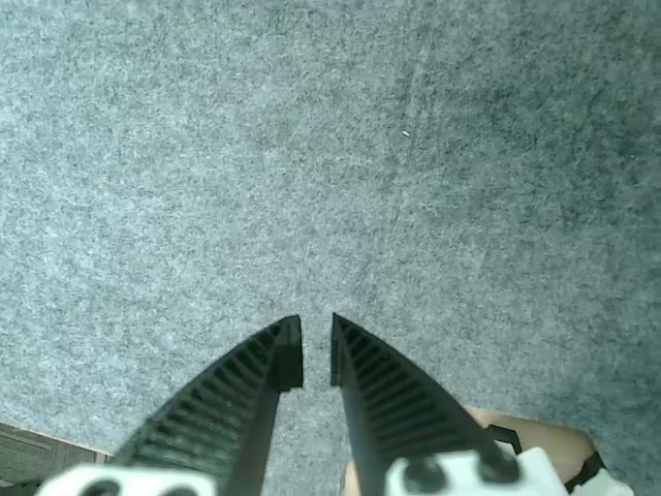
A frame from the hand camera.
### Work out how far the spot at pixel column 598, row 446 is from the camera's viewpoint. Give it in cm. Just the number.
22.9

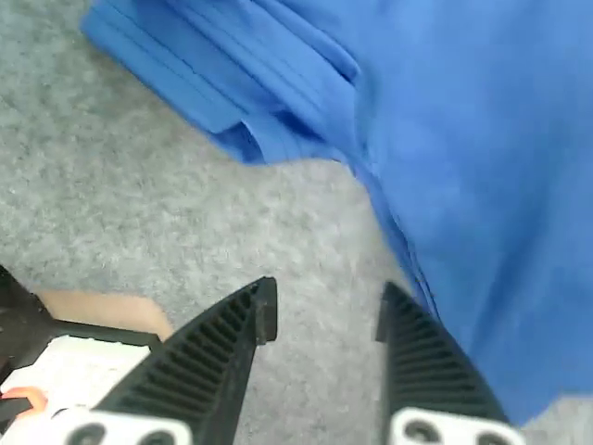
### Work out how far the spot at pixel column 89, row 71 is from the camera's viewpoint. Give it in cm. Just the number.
18.5

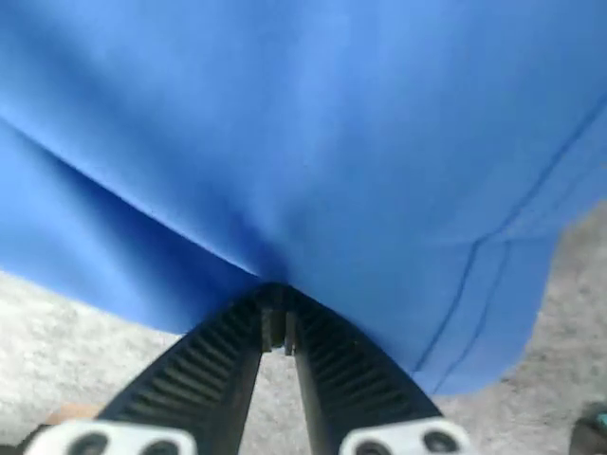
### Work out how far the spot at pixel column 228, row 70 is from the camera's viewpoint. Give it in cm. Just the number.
9.0

